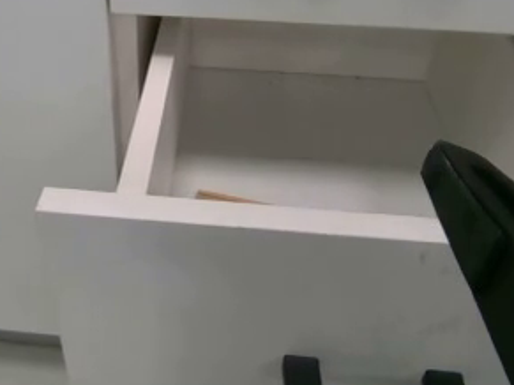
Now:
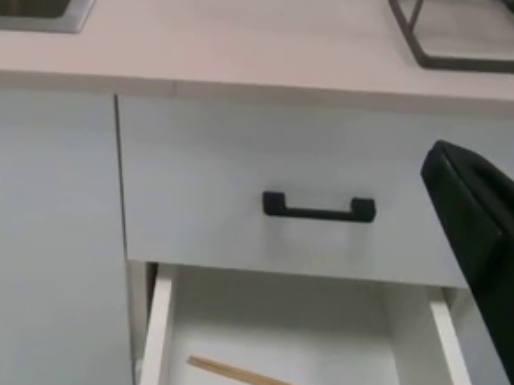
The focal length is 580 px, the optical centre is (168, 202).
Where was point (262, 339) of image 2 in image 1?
[295, 175]
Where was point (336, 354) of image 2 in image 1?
[396, 190]
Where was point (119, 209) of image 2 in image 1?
out of view
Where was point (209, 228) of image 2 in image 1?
out of view
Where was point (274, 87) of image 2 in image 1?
out of view
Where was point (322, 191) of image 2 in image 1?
out of view
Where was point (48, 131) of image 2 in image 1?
out of view
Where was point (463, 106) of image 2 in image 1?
out of view
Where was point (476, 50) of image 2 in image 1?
out of view
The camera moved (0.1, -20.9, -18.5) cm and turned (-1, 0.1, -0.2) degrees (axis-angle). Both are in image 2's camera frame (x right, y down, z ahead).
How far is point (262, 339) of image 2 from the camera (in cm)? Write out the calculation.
Same point in image 1: (295, 175)
Lens distortion: small
Without the rotation = (295, 175) rotated by (1, -0.1, 0.2) degrees = (294, 165)
Shift in y = 165 − 339 = -174 px
Pixels from centre = 165 − 202 = -37 px
Depth = (focal length × move down − pixels from centre × move ahead) ÷ shift = (580 × (-20.9) − (-37) × (-18.5)) ÷ (-174) = (-12122 − 684.5) ÷ (-174) = -12806.5 ÷ (-174) = 73.6 cm
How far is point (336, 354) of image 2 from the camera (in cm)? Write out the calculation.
Same point in image 1: (396, 190)
Lens distortion: small
Without the rotation = (396, 190) rotated by (1, -0.1, 0.2) degrees = (395, 181)
Shift in y = 181 − 354 = -173 px
Pixels from centre = 181 − 202 = -21 px
Depth = (focal length × move down − pixels from centre × move ahead) ÷ shift = (580 × (-20.9) − (-21) × (-18.5)) ÷ (-173) = (-12122 − 388.5) ÷ (-173) = -12510.5 ÷ (-173) = 72.3 cm
